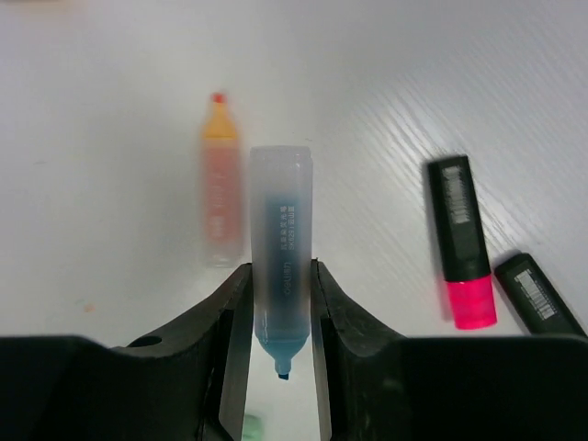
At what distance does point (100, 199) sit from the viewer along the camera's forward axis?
0.232 metres

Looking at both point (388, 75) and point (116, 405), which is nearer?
point (116, 405)

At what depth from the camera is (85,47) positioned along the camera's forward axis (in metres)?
0.216

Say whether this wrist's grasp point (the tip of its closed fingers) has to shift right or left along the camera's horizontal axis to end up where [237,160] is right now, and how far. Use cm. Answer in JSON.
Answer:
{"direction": "left", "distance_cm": 2.9}

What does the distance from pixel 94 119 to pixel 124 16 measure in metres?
0.063

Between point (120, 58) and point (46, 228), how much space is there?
121 millimetres

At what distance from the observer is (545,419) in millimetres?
30

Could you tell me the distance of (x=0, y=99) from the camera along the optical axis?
0.224m

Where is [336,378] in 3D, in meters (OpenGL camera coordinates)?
(0.007, -0.027, -0.062)

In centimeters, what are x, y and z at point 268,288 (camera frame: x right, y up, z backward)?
(-1.0, -2.5, -13.8)

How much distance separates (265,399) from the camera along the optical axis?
0.251 meters

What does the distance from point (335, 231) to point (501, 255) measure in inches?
4.09

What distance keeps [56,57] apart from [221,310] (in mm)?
216

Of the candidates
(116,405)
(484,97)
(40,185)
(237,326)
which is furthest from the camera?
(40,185)

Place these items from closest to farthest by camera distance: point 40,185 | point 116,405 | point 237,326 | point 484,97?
point 116,405
point 237,326
point 484,97
point 40,185

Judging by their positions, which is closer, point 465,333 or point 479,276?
point 479,276

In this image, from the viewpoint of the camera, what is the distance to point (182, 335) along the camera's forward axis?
76 millimetres

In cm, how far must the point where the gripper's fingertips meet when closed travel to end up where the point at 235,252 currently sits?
8.2

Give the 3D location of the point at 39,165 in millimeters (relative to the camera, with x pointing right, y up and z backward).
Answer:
(-165, 37, -230)

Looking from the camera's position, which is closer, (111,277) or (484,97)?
(484,97)

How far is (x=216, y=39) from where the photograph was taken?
211 mm

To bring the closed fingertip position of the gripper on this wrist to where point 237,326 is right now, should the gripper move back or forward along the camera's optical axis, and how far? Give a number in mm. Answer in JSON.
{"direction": "back", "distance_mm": 56}

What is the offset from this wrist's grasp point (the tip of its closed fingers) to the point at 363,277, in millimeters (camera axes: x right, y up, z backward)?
(48, -15, -82)

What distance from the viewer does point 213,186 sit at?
215mm

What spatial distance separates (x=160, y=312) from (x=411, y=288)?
166 mm

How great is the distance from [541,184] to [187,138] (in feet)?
0.707

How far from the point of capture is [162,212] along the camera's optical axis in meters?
0.231
